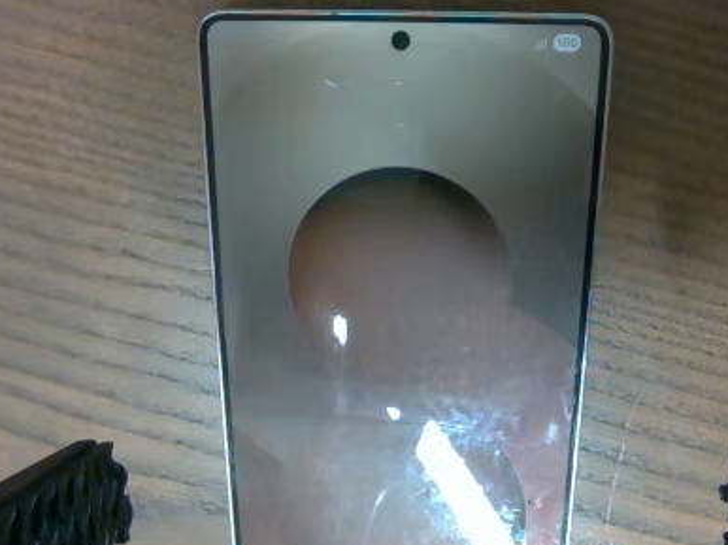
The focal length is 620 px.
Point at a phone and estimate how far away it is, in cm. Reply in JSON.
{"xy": [406, 123], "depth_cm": 11.5}
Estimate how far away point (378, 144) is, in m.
0.116
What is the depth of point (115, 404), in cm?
14.1
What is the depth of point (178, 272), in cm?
13.3
